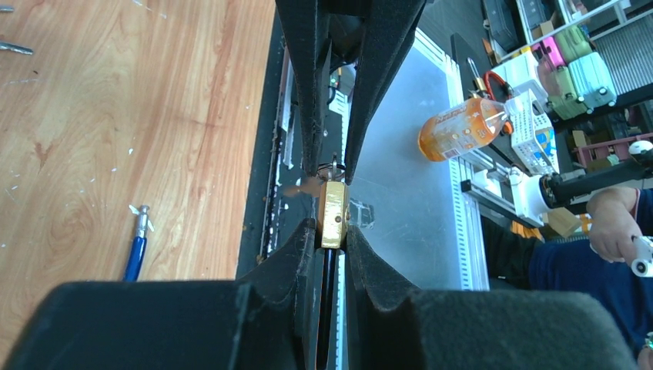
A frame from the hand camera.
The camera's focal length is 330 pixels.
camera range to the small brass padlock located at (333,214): 0.12 meters
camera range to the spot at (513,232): 1.13 meters
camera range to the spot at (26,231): 0.28 meters
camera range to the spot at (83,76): 0.34 meters
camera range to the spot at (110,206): 0.32 meters
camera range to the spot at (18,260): 0.27 meters
